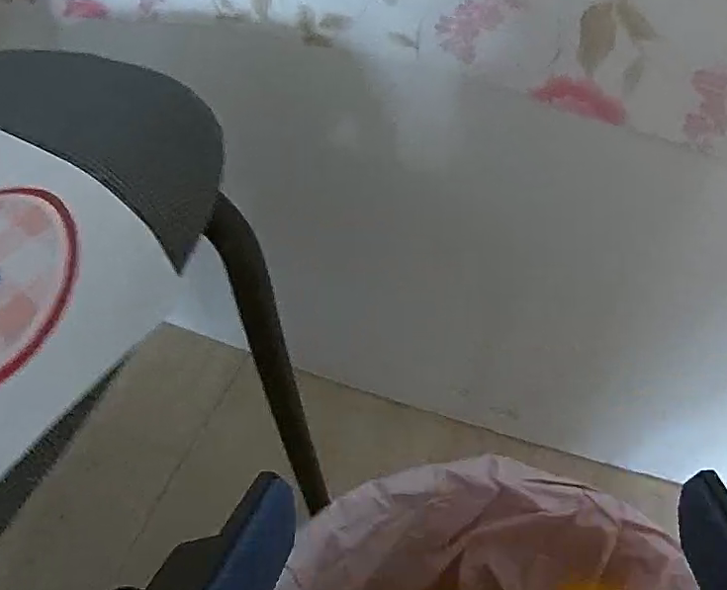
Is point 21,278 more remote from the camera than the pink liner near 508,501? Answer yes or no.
No

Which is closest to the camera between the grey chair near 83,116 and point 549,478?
The grey chair near 83,116

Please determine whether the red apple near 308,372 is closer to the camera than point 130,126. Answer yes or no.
No red apple in view

